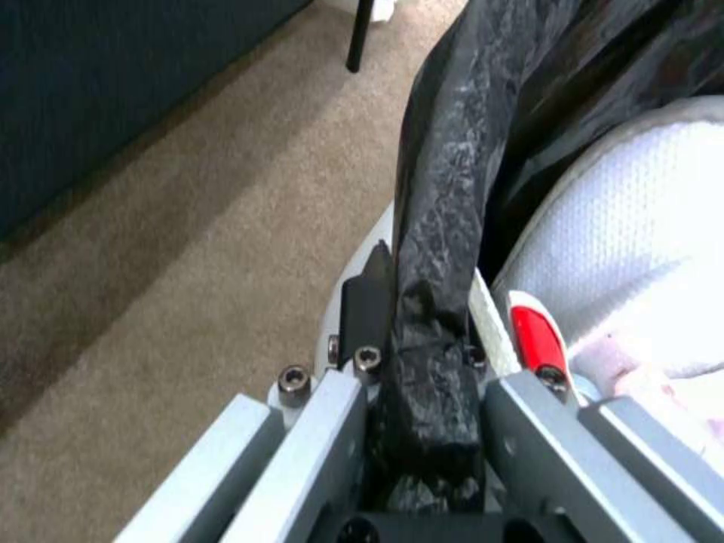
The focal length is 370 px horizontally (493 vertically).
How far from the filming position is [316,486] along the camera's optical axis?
0.065 metres

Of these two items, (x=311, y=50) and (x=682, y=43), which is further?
(x=311, y=50)

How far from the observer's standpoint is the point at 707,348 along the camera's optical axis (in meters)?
0.174

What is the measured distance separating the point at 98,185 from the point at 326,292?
0.298m

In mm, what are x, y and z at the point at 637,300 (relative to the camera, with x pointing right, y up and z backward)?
(138, -11, -182)

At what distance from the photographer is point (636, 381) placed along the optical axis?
0.185 metres

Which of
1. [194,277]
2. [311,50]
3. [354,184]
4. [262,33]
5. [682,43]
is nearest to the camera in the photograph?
[682,43]

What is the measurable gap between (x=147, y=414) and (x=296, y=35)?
0.519 meters

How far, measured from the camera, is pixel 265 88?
587mm

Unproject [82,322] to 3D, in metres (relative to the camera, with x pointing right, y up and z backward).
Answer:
(-0.300, -0.042, -0.394)

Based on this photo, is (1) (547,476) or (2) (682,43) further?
(2) (682,43)

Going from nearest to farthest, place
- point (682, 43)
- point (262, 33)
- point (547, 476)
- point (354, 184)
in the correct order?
point (547, 476) → point (682, 43) → point (262, 33) → point (354, 184)

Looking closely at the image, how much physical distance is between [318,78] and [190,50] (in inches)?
14.25

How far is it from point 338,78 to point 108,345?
0.463m

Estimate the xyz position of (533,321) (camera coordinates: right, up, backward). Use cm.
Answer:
(7.4, -1.6, -15.7)

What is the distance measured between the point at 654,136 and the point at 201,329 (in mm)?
417

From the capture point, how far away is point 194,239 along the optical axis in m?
0.458

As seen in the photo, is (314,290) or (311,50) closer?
(314,290)

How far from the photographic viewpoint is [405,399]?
3.08 inches

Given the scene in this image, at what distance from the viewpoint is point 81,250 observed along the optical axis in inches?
16.52

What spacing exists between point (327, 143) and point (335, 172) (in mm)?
44

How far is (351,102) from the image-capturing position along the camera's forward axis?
628 mm

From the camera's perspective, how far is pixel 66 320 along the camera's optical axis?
395 mm
